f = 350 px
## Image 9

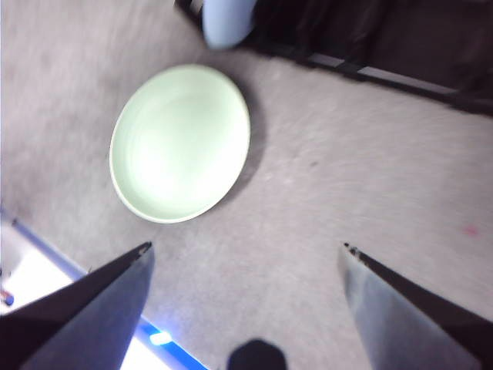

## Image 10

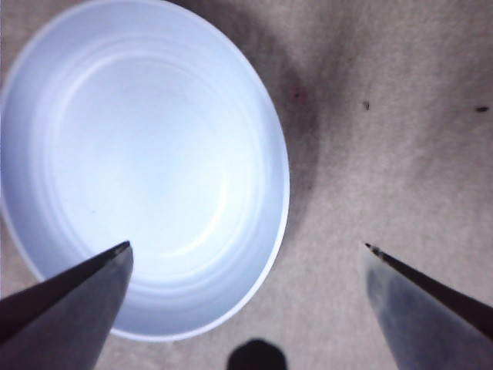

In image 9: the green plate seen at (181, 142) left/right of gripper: left
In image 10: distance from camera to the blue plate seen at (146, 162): 23 centimeters
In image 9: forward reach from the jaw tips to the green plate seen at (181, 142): 32 centimeters
